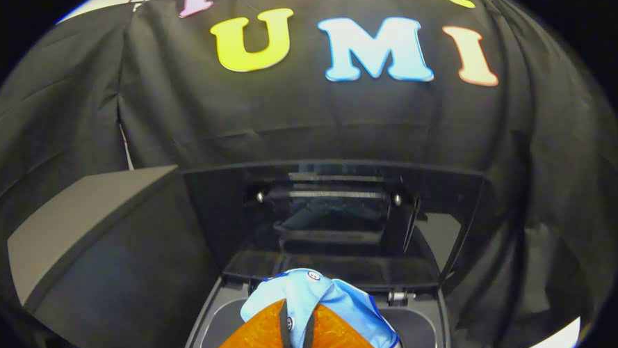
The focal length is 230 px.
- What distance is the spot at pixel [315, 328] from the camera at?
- About 3.4 inches
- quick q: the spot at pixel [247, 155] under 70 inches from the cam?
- Yes
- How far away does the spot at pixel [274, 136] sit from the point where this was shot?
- About 32.7 inches
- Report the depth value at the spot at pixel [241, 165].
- About 10.6 inches
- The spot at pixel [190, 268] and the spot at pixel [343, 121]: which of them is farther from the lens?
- The spot at pixel [343, 121]
